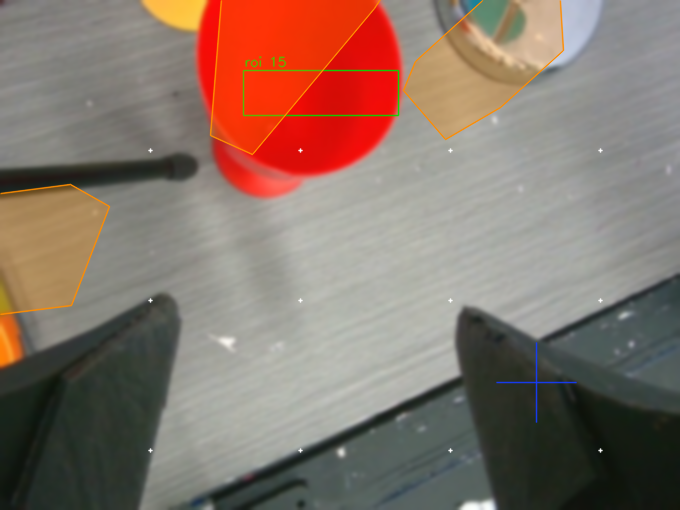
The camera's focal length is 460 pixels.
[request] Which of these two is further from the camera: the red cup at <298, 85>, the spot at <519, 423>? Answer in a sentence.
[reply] The red cup at <298, 85> is deeper.
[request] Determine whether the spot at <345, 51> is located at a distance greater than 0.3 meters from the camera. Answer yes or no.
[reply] No.
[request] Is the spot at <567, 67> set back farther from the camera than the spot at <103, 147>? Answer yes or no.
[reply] Yes.
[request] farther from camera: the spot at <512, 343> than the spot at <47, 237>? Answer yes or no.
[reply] No.
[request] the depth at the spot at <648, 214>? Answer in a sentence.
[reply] It's roughly 0.428 meters from the lens.
